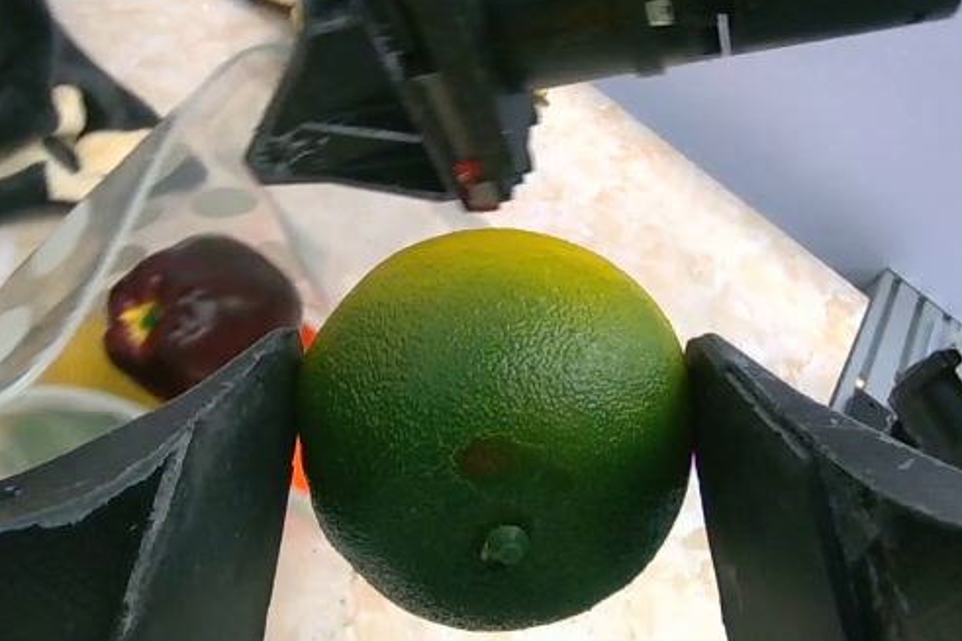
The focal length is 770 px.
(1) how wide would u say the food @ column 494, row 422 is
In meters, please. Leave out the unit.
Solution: 0.062
